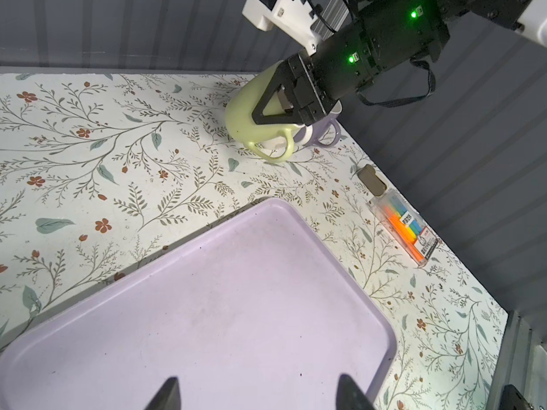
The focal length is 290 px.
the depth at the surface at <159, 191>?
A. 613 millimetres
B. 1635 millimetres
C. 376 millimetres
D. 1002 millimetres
C. 376 millimetres
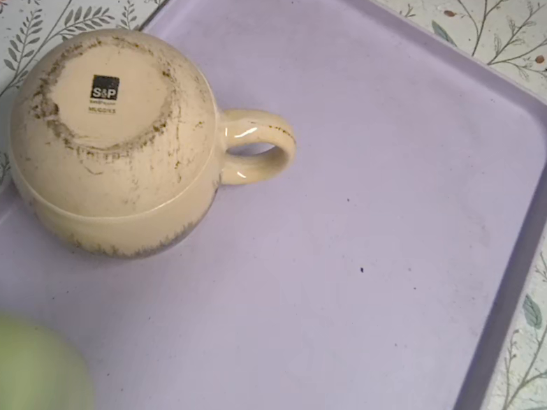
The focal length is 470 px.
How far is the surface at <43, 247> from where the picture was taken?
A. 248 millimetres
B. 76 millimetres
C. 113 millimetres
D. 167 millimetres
A. 248 millimetres
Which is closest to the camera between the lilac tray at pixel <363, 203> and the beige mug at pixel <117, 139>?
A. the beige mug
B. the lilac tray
A. the beige mug
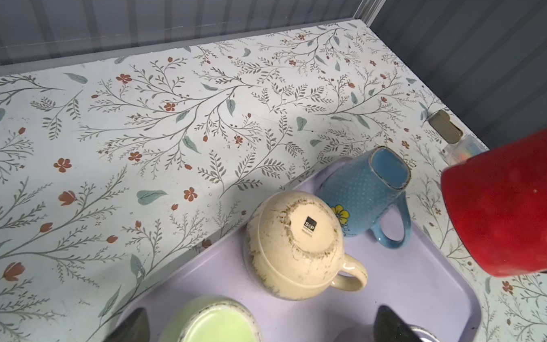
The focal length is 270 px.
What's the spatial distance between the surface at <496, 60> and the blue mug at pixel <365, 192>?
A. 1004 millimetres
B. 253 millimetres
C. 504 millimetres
C. 504 millimetres
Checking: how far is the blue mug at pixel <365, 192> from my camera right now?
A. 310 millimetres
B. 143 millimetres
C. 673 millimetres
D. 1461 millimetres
A. 310 millimetres
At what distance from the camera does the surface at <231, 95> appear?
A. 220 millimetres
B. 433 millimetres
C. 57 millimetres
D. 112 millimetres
B. 433 millimetres
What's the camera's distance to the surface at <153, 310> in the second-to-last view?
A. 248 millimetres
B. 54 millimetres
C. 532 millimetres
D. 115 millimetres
A. 248 millimetres
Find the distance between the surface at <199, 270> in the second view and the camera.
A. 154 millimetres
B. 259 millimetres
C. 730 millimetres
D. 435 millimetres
B. 259 millimetres
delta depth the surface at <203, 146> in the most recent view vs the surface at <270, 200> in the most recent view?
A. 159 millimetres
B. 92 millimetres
B. 92 millimetres
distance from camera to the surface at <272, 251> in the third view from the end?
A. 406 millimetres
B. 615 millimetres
A. 406 millimetres
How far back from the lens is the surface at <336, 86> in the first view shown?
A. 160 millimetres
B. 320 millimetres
B. 320 millimetres
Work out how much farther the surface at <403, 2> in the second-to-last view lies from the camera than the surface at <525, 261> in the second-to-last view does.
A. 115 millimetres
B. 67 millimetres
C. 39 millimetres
B. 67 millimetres
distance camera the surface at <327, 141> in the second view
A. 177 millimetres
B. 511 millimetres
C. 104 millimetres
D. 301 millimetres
D. 301 millimetres
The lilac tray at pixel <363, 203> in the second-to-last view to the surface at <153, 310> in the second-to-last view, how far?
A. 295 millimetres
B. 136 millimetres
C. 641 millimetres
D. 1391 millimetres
B. 136 millimetres
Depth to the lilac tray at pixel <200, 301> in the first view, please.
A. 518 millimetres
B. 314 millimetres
B. 314 millimetres
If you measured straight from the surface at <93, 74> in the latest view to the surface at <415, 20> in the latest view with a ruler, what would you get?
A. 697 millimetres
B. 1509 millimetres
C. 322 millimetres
A. 697 millimetres
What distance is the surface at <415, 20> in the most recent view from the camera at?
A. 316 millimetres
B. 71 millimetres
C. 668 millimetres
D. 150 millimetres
C. 668 millimetres
